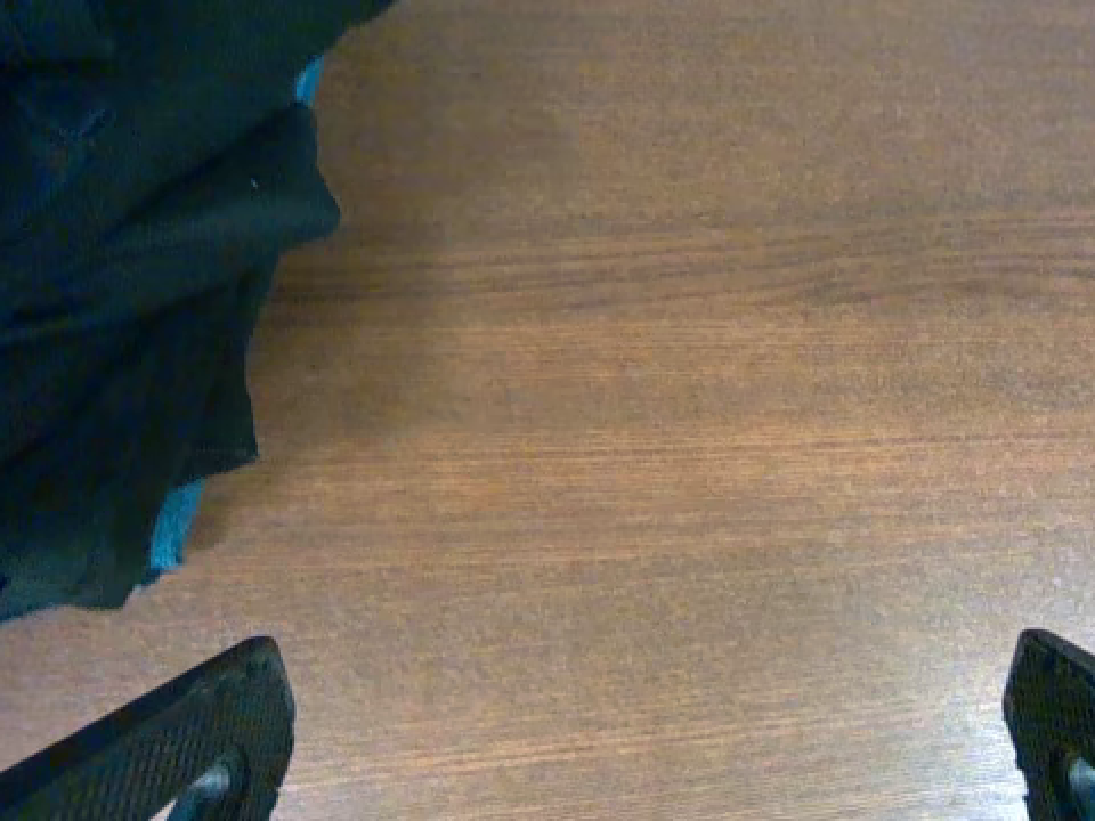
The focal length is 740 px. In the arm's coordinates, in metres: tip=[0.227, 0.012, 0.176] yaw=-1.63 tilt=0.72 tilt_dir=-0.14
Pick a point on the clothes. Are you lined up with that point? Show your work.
Clothes: pixel (83, 274)
Where the gripper would land if lowered vertically: (614, 630)
Gap right in the image ≈ -0.137 m
Gap up in the image ≈ 0.086 m
Image right, in the arm's axes = (cos(yaw), sin(yaw)) = (cos(-1.63), sin(-1.63)) = (-0.059, -0.998)
Image up, in the arm's axes = (-sin(yaw), cos(yaw)) = (0.998, -0.059)
Move = gap right * image right + gap up * image up = -0.137 * (-0.059, -0.998) + 0.086 * (0.998, -0.059) = (0.094, 0.132) m
New position = tip + move = (0.227, 0.012) + (0.094, 0.132) = (0.321, 0.144) m
Distance to move = sqrt(0.094^2 + 0.132^2) = 0.162 m
Lined up (within 0.02 m)? 0.162 >= 0.02, so no
